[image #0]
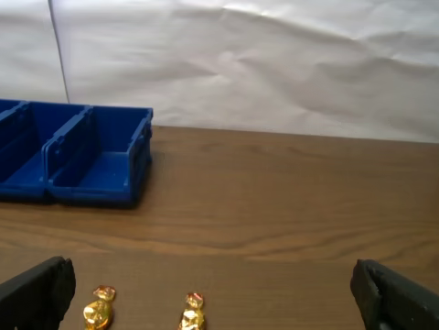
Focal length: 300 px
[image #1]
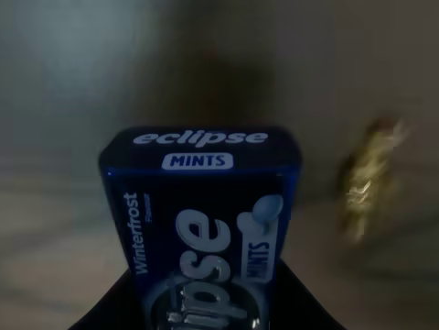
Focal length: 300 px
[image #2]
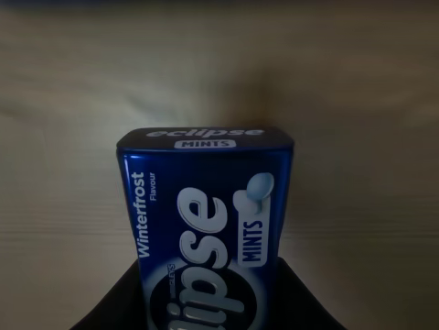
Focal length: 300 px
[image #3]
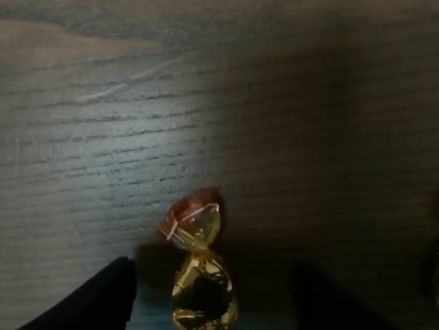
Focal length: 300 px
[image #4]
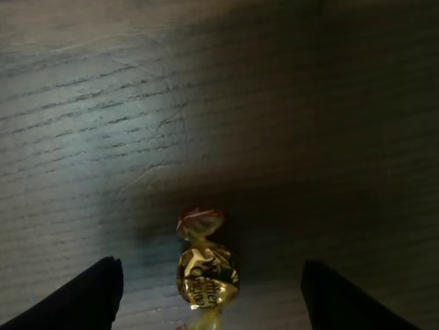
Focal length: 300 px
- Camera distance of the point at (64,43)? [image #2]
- The depth at the point at (64,43) is 18.6 centimetres.
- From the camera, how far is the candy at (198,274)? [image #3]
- From the lens, the candy at (198,274) is about 8.7 centimetres away.
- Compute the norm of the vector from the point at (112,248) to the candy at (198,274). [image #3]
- The segment joining the point at (112,248) and the candy at (198,274) has a length of 3.4 centimetres.
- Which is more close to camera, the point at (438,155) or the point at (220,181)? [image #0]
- Comparing how far the point at (438,155) and the point at (220,181) are from the camera, the nearer is the point at (220,181).
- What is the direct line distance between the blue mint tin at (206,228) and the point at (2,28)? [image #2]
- Straight-line distance, the blue mint tin at (206,228) to the point at (2,28): 20.5 centimetres.
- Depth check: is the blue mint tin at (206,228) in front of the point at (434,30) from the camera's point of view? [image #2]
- yep
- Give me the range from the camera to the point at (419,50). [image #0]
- The point at (419,50) appears at a camera distance of 54.6 centimetres.
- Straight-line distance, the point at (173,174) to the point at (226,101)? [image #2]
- A string stretched from the point at (173,174) to the point at (226,101) would measure 13.3 centimetres.
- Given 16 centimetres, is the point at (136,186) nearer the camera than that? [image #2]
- yep
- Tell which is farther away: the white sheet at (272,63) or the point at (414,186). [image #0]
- Given the white sheet at (272,63) and the point at (414,186), the farther one from the lens is the white sheet at (272,63).
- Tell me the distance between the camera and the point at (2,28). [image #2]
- The point at (2,28) appears at a camera distance of 18.5 centimetres.
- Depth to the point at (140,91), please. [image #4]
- From where the picture was taken, the point at (140,91) is about 10.0 centimetres away.
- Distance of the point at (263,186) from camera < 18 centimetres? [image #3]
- yep
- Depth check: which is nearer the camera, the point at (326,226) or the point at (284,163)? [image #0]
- Weighing the point at (326,226) against the point at (284,163) for camera distance, the nearer is the point at (326,226).
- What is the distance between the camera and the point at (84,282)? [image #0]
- Seen from the camera, the point at (84,282) lies at a depth of 27.8 centimetres.
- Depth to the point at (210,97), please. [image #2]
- Seen from the camera, the point at (210,97) lies at a depth of 18.8 centimetres.
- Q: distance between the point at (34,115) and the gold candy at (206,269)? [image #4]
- The straight-line distance between the point at (34,115) and the gold candy at (206,269) is 7.8 centimetres.
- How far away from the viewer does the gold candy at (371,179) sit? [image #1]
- The gold candy at (371,179) appears at a camera distance of 13.9 centimetres.
